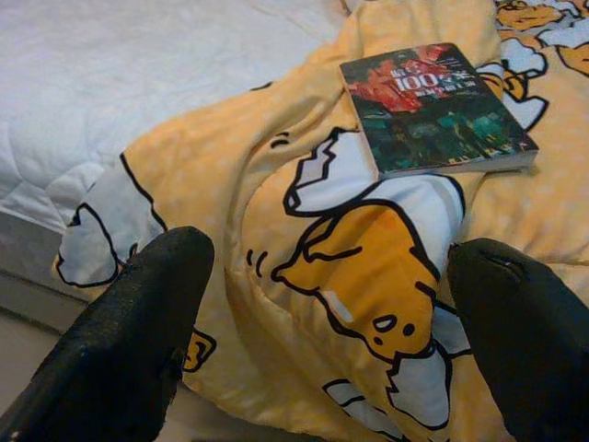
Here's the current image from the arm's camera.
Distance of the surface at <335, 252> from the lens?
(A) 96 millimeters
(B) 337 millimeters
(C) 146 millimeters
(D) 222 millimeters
(B)
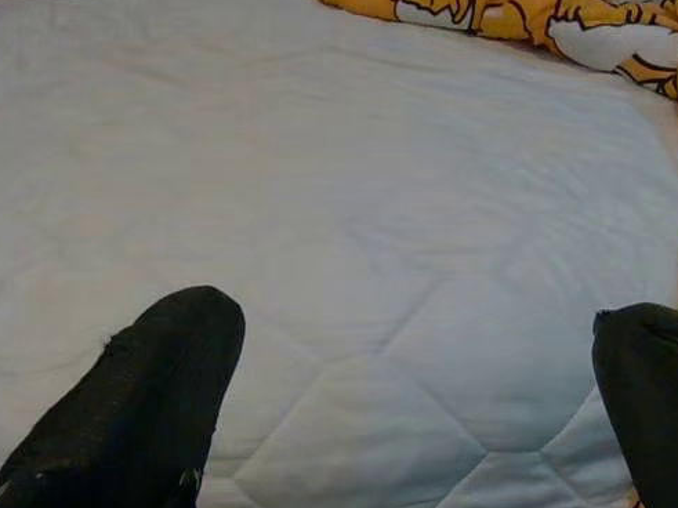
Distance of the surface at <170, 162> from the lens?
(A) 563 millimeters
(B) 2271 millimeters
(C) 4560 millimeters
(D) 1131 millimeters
(A)
